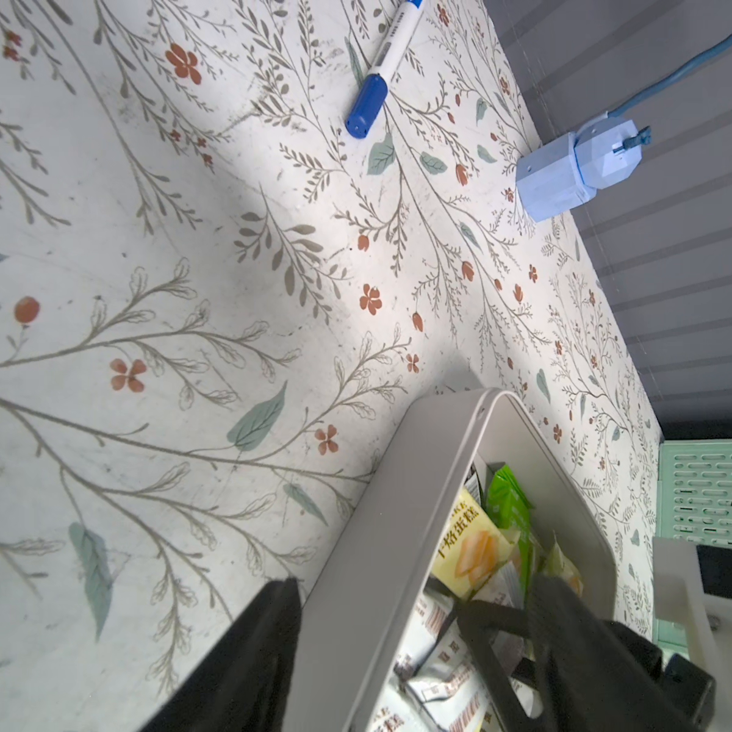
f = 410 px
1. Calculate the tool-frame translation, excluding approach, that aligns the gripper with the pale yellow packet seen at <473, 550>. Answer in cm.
Right by 3.5 cm, then down by 9.4 cm.
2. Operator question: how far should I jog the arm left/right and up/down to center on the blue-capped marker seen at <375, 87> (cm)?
Left by 1.9 cm, then up by 11.6 cm.
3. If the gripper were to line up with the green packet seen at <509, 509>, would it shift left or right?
Right.
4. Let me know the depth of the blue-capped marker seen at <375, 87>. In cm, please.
Approx. 24.0 cm.
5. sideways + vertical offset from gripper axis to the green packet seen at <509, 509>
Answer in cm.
Right by 6.6 cm, then down by 11.0 cm.
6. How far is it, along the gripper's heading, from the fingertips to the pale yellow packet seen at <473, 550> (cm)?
Approx. 9.2 cm.
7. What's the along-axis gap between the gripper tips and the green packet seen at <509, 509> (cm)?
Approx. 13.6 cm.
